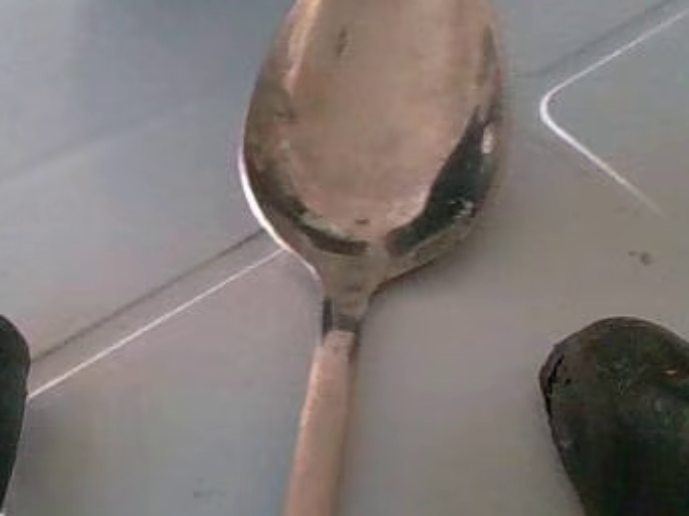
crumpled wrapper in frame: Nope.
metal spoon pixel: (375,111)
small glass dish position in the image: No small glass dish in this image.
